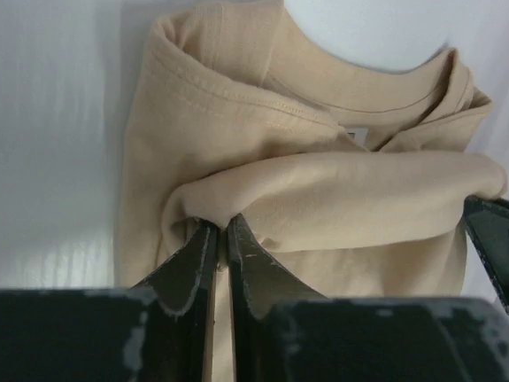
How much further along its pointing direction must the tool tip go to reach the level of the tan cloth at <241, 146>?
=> about 14 mm
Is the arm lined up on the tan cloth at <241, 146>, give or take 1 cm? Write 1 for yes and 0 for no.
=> 0
